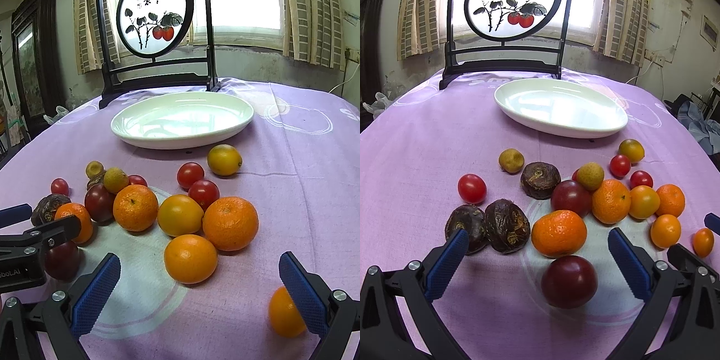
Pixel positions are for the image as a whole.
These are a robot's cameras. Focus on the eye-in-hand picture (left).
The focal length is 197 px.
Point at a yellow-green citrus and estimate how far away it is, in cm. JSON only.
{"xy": [224, 159], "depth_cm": 22.0}
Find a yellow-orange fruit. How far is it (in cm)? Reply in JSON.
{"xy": [179, 215], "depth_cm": 16.0}
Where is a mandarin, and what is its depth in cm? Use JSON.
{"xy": [230, 222], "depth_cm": 14.3}
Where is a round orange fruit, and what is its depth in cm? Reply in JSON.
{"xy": [190, 258], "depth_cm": 12.8}
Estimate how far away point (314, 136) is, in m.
0.289
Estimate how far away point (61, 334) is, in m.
0.041
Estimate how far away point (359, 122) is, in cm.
33.7
